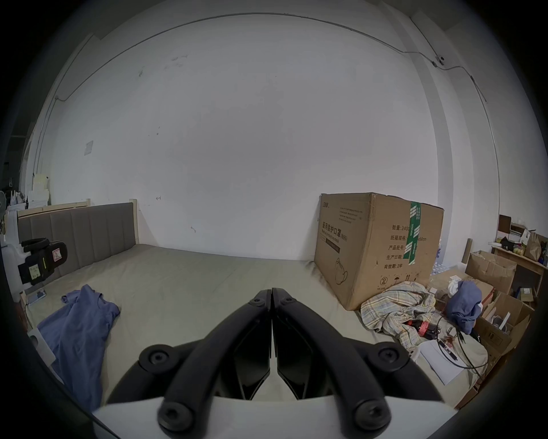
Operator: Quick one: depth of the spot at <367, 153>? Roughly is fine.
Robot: 109 centimetres
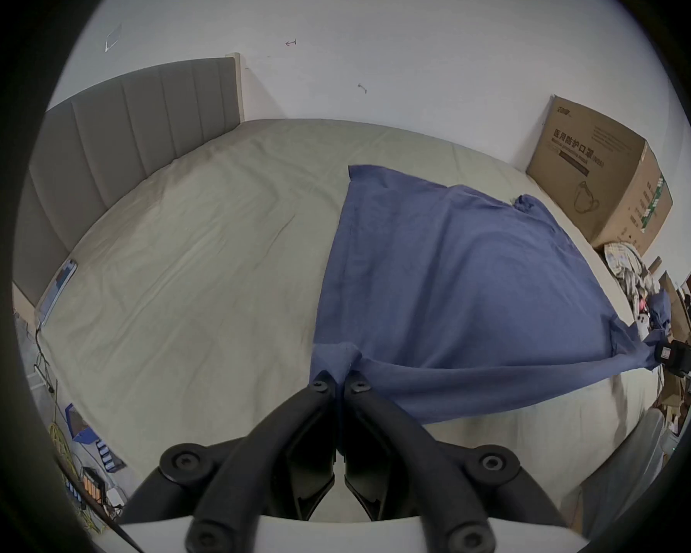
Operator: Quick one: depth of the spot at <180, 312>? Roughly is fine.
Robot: 19 centimetres
